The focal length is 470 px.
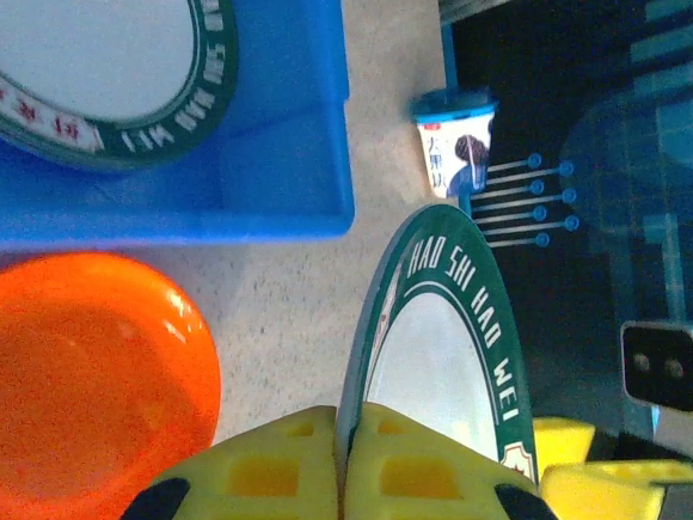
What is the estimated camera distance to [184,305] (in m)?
0.259

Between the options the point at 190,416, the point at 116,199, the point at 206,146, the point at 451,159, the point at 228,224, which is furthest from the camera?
the point at 451,159

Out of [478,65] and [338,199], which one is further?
[478,65]

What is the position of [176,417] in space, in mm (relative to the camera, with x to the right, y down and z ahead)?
(-98, 90, 262)

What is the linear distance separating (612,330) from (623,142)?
0.241 meters

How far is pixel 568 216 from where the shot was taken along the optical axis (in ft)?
2.078

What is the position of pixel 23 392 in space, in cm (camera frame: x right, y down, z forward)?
(-14.6, 6.0, 20.4)

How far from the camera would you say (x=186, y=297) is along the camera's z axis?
26.1 centimetres

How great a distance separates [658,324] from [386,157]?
316mm

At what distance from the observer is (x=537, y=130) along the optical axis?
0.649 meters

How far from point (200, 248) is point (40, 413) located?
125 mm

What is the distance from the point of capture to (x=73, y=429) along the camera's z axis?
22.0cm

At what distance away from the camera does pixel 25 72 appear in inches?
8.02

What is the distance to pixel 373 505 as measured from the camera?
57mm

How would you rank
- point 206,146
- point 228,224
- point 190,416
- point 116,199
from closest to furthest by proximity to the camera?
point 228,224, point 116,199, point 190,416, point 206,146

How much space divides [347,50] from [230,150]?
0.713 feet

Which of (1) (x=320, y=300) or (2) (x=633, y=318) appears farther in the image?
(2) (x=633, y=318)

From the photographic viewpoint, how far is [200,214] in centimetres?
17.7

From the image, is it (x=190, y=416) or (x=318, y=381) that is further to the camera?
(x=318, y=381)

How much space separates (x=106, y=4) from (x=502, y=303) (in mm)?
249

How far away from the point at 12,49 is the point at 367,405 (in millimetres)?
225

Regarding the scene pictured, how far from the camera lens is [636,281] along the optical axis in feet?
1.952

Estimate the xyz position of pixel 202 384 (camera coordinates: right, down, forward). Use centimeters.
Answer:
(-8.4, 7.3, 26.9)
